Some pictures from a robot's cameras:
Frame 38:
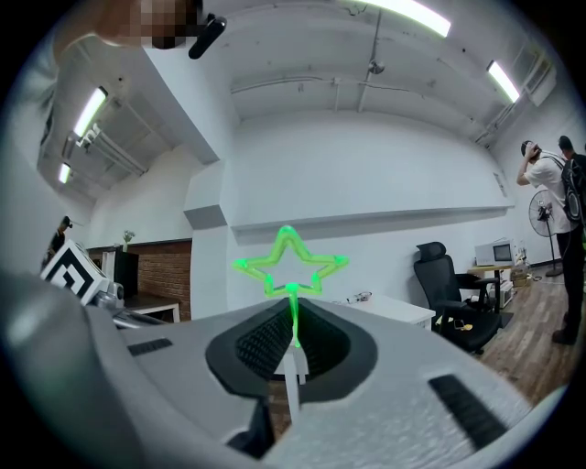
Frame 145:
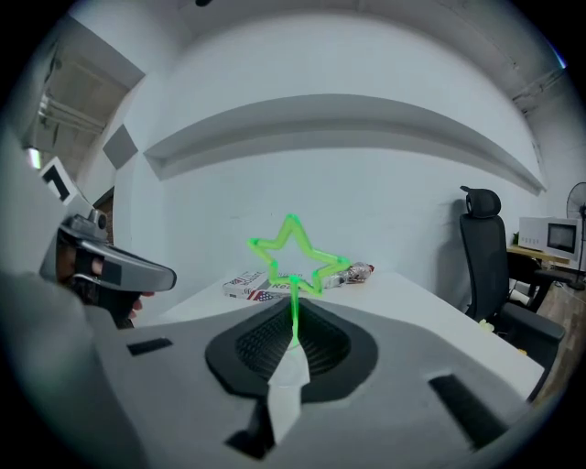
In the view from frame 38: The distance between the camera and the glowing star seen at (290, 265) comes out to 125 centimetres.
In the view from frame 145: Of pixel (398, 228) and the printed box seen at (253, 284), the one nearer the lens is the printed box seen at (253, 284).
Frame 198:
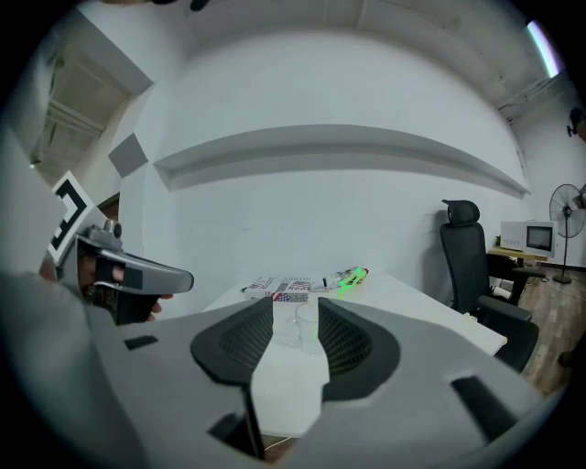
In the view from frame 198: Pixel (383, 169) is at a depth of 69 centimetres.
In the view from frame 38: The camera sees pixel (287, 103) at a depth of 156 centimetres.
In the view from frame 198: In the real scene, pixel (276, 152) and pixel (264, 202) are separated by 31 centimetres, point to point.
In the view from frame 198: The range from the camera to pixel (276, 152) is 72 centimetres.
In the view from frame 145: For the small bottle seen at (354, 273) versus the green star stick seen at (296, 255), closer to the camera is the small bottle.
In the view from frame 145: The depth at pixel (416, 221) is 53 centimetres.
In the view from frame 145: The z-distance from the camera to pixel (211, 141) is 64 centimetres.
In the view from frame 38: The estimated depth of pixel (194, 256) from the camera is 116 centimetres.
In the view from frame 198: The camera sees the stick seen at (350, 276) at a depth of 58 centimetres.
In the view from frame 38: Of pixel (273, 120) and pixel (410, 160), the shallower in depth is pixel (410, 160).
